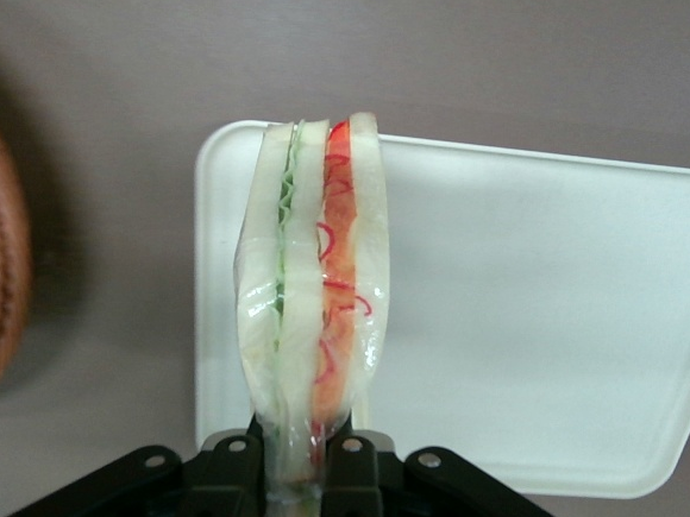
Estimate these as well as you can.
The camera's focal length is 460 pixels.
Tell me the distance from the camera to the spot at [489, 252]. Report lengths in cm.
About 31.4 centimetres

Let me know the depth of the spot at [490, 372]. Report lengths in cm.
About 34.5 centimetres

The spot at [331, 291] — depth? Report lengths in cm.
About 13.0 centimetres

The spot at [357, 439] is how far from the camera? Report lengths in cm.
About 11.9 centimetres

